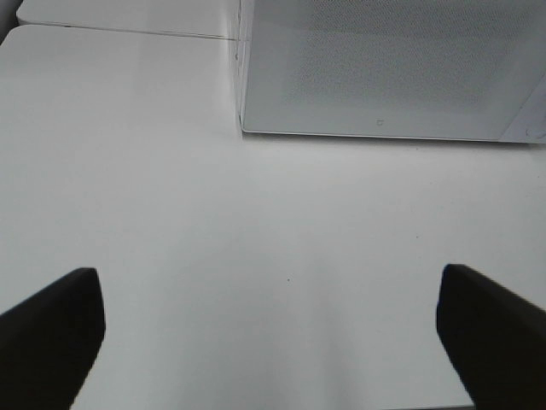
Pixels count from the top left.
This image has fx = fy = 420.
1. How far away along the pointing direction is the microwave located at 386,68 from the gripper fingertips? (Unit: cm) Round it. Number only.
39
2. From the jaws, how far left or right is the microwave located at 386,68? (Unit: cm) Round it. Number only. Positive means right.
13
